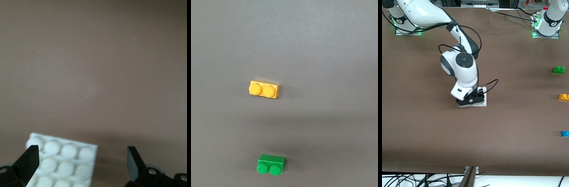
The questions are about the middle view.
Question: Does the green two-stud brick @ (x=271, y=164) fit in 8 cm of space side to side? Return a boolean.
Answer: true

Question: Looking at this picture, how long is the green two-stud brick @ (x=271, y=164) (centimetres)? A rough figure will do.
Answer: 7

